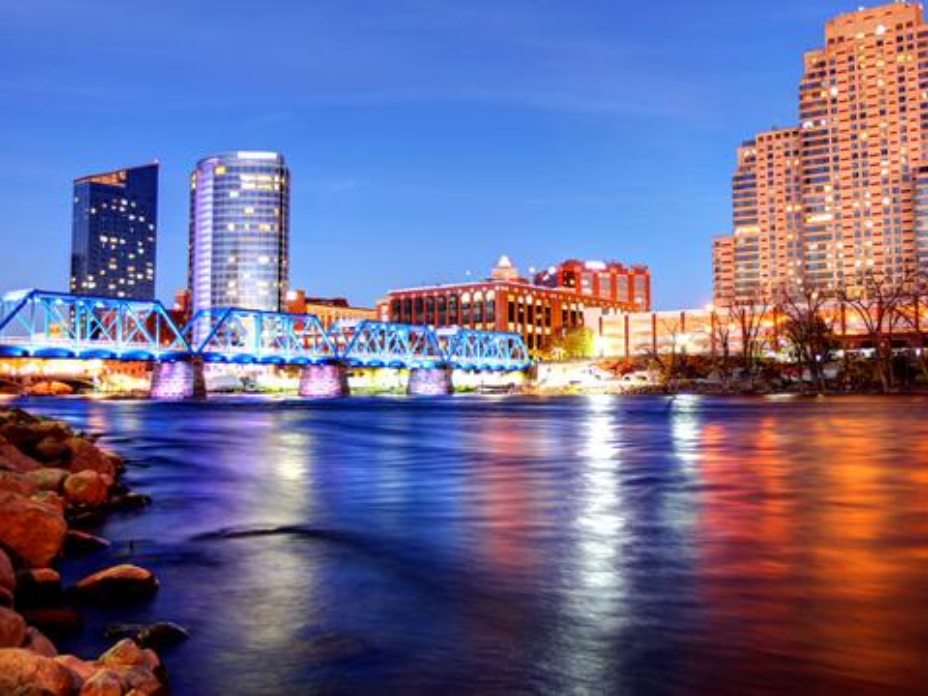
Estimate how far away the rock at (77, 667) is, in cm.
728.1
